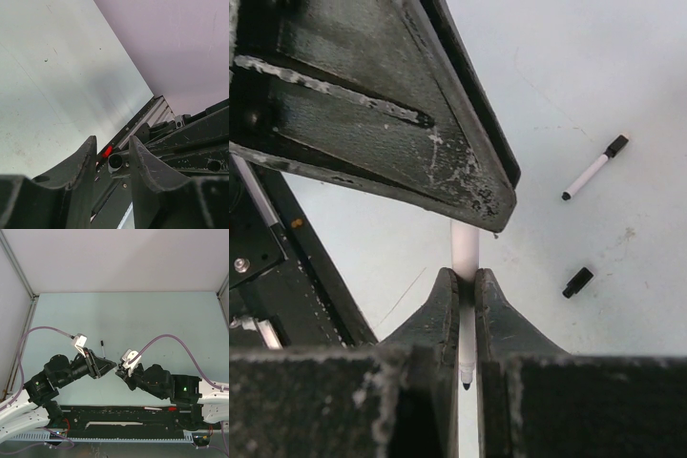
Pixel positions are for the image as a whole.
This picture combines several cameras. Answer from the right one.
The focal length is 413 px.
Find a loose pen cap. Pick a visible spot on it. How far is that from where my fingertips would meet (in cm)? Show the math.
Where the fingertips would meet: pixel (467, 278), depth ≈ 14.9 cm
Loose pen cap: pixel (577, 283), depth ≈ 39.1 cm
Ahead = object depth - fingertip depth = 39.1 - 14.9 = 24.2 cm
Right of the fingertips ≈ 10.3 cm
Down from the fingertips ≈ 3.3 cm
Distance = √(ahead² + right² + down²) = √(24.2² + 10.3² + 3.3²) = 26.5 cm
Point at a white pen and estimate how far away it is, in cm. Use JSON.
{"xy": [465, 250], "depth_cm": 13.6}
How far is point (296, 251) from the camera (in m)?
0.406
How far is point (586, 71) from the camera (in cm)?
50.9
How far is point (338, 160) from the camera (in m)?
0.117
